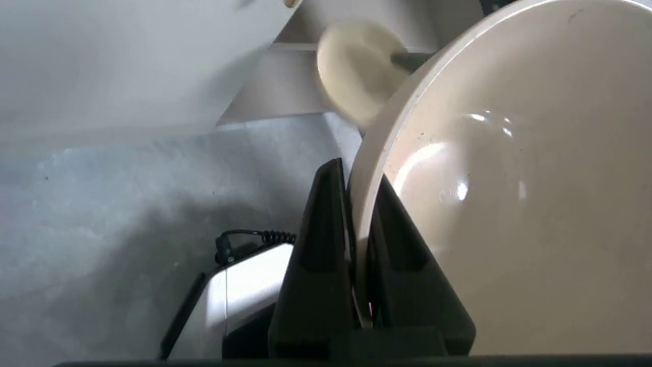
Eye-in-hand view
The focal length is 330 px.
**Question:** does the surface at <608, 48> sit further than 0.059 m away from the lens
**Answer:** yep

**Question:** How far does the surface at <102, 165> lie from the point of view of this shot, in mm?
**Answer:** About 641 mm.

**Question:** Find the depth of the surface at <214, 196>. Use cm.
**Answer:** Around 76.4 cm.

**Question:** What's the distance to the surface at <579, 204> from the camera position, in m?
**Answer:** Somewhere near 0.154 m.

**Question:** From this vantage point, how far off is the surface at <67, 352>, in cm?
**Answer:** Roughly 59.7 cm.

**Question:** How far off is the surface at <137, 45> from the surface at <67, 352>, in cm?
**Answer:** It's about 60.6 cm.

